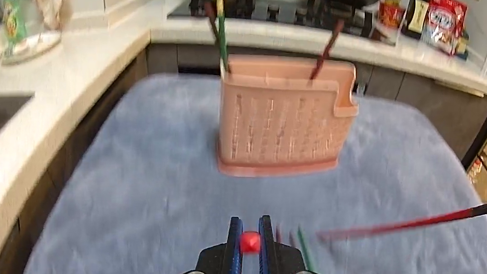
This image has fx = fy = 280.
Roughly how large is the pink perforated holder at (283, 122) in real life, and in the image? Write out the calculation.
Actual span ≈ 16.6 cm
Edge pixels: (285, 174), (291, 58)
Apparent span = √((291 − 285)² + (174 − 58)²) = 116 px
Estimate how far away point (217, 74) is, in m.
0.813
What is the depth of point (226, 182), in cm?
37.9
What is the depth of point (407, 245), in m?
0.322
